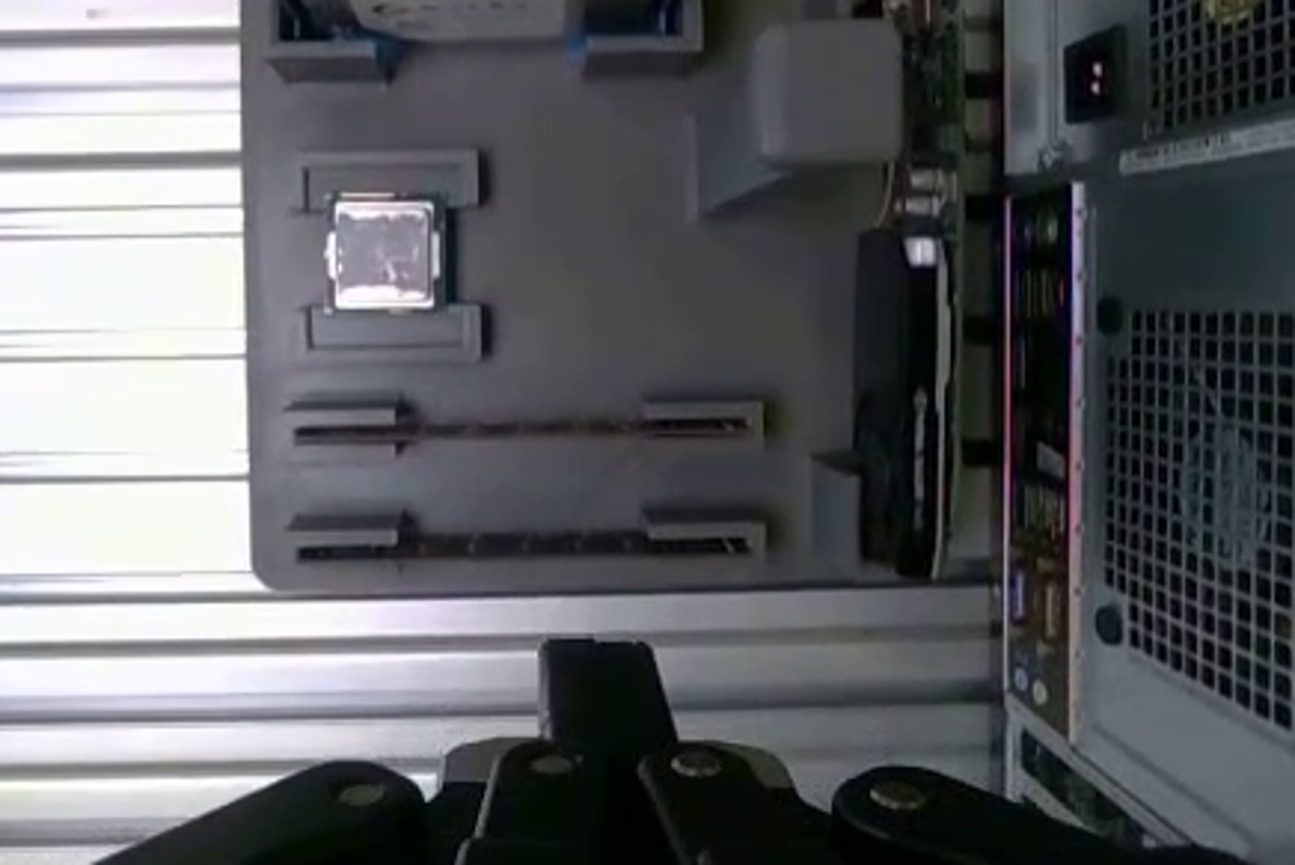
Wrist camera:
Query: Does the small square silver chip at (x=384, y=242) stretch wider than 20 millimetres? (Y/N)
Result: Y.
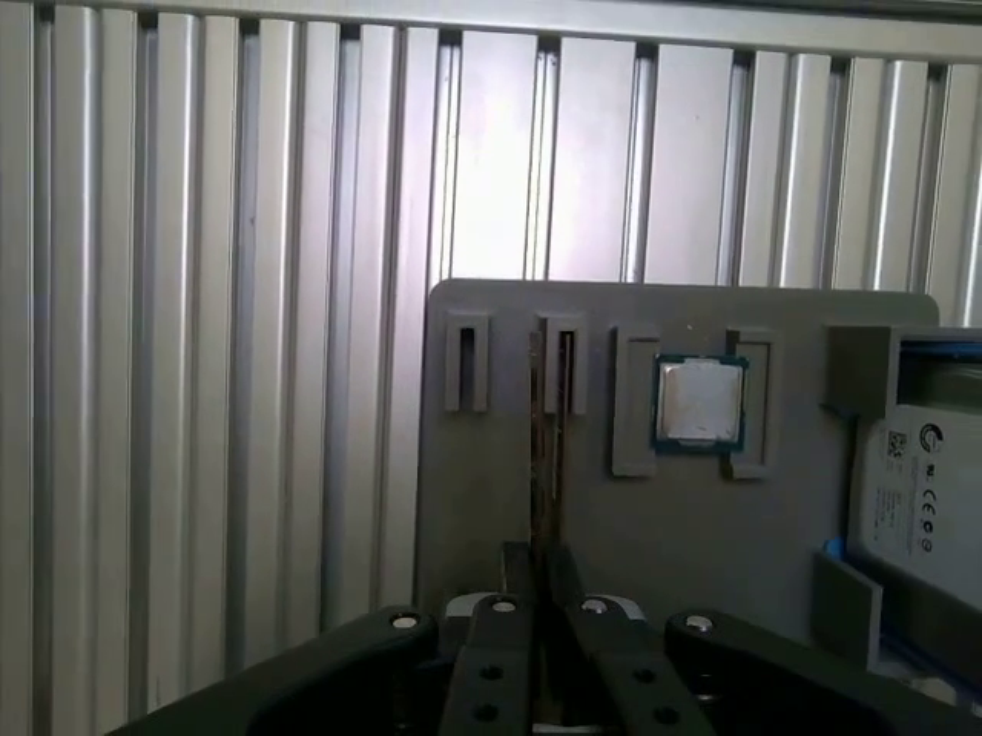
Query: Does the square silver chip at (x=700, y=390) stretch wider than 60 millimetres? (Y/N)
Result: N.
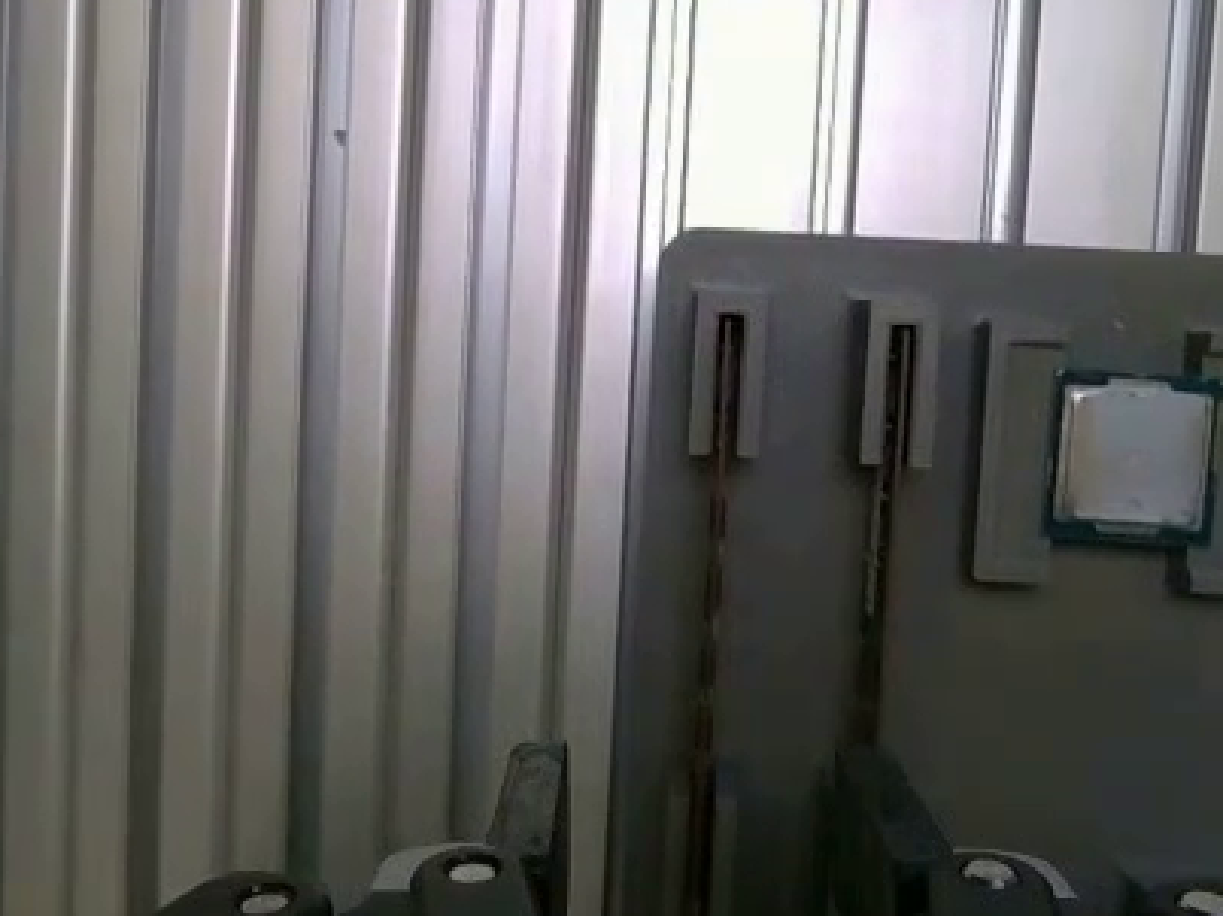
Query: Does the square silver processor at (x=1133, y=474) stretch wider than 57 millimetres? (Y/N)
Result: N.
